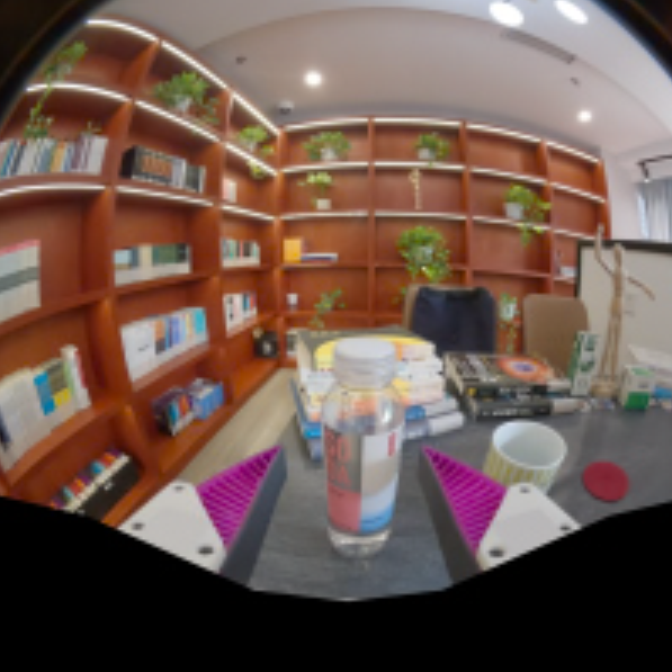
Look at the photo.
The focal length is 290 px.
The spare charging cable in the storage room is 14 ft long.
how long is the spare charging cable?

14 ft

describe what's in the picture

A gripper with purple-lined fingers is around a clear bottle on a dark grey table, with stacked books, a striped cup and wooden bookshelves with plants behind.

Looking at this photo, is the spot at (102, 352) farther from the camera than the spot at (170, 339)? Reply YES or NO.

NO

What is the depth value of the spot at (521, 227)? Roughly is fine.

about 2.0 meters

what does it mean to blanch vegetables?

Boil briefly, then chill in ice water

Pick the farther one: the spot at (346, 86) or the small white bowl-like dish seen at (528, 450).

the spot at (346, 86)

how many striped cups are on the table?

One

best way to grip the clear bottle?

Gently around the sides, keeping it upright

